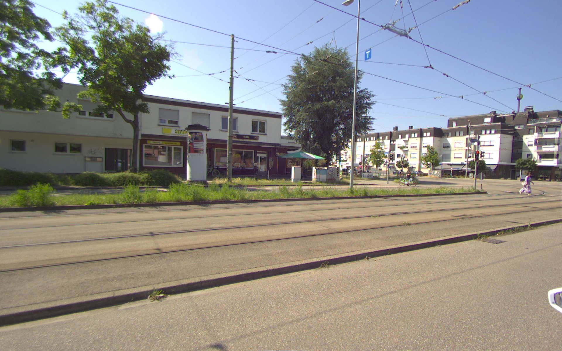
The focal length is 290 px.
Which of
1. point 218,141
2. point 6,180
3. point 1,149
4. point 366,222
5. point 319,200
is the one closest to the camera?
point 366,222

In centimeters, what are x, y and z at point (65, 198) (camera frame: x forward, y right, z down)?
(896, -677, 62)

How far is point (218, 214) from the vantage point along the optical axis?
8.43 metres

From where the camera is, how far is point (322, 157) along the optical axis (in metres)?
35.6

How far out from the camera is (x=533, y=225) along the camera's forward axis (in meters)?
8.73

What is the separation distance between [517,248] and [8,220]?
11.5 meters

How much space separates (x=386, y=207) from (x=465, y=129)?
7569 cm

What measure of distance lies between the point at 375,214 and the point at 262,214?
3.60m

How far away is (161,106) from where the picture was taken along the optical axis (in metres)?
25.8

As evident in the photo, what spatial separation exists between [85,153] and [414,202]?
25.8m

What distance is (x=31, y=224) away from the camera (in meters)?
6.45

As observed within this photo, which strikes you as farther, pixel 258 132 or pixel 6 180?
pixel 258 132

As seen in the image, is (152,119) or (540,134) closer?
(152,119)

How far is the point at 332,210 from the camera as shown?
9838 millimetres

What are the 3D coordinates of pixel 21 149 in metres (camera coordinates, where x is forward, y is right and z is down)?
(22.67, -20.56, -2.12)

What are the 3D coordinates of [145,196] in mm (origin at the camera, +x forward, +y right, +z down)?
(9653, -4625, 604)

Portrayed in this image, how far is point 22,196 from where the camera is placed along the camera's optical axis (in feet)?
27.5

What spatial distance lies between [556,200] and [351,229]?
15791 millimetres

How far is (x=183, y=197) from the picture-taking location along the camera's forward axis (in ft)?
34.0

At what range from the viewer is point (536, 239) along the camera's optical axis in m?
6.91

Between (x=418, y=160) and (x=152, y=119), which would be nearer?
(x=152, y=119)

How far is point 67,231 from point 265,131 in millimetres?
26026

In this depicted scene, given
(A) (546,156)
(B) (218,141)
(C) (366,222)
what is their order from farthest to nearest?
(A) (546,156), (B) (218,141), (C) (366,222)
